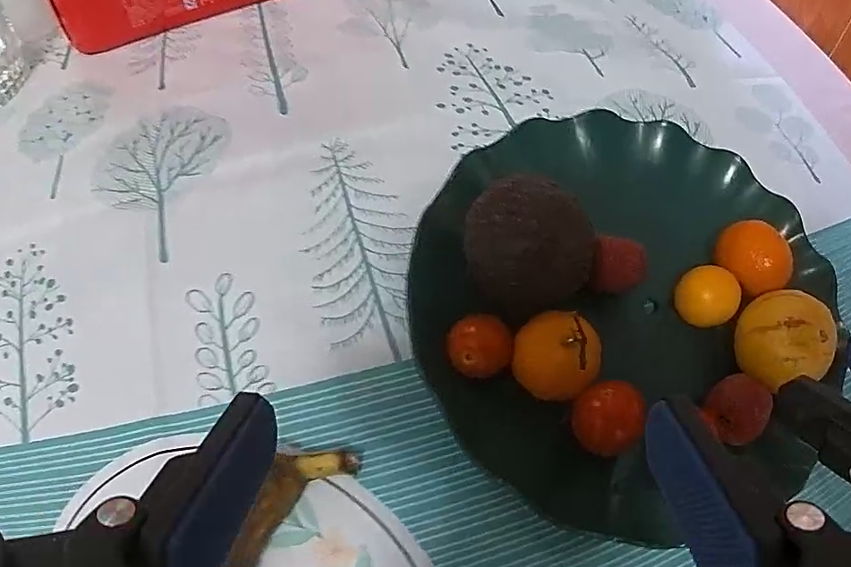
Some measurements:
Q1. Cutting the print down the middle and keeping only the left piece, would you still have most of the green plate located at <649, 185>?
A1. No.

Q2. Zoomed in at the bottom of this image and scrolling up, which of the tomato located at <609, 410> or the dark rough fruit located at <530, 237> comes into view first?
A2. The tomato.

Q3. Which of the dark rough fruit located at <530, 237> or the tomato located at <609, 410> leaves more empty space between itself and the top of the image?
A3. The tomato.

